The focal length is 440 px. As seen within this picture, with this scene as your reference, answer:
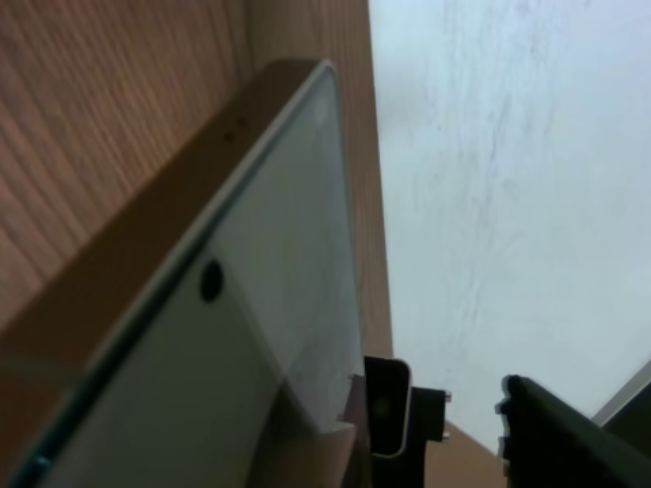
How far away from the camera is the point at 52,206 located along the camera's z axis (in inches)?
10.86

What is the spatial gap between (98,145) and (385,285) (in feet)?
1.790

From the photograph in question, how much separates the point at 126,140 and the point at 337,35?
0.200 metres

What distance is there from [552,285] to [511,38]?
0.282 m

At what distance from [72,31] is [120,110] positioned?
49 mm

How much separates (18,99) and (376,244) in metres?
0.474

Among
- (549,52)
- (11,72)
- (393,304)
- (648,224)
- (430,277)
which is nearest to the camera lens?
(11,72)

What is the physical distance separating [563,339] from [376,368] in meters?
0.442

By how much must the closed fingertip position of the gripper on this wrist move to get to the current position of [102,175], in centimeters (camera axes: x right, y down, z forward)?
(-14.7, -7.7, 19.4)

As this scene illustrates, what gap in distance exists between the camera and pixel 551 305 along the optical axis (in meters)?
0.502

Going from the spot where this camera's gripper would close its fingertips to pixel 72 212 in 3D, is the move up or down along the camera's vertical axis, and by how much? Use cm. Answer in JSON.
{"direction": "up", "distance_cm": 5.4}

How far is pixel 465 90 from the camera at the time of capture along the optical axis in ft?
1.223

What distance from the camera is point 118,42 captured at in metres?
0.258

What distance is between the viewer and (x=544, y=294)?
0.496m

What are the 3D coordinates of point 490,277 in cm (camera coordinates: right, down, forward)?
(21.0, 4.2, 54.6)

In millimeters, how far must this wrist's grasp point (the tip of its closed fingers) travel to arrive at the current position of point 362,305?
624

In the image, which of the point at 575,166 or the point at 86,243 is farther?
the point at 575,166

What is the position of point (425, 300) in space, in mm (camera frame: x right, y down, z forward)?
(163, 92, 708)

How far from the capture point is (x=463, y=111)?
39.2 centimetres

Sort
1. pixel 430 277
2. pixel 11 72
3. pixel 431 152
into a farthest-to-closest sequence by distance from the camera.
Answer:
1. pixel 430 277
2. pixel 431 152
3. pixel 11 72

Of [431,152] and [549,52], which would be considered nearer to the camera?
[549,52]

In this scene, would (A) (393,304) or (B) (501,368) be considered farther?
(A) (393,304)

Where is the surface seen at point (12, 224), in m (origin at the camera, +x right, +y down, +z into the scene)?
(-0.178, -0.011, 0.264)

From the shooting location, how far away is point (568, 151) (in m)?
0.343

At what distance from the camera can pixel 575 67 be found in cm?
29.3

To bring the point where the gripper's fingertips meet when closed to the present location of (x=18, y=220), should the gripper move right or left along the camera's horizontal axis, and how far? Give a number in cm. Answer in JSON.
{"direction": "left", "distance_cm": 18.3}

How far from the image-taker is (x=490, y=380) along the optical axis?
2.484 feet
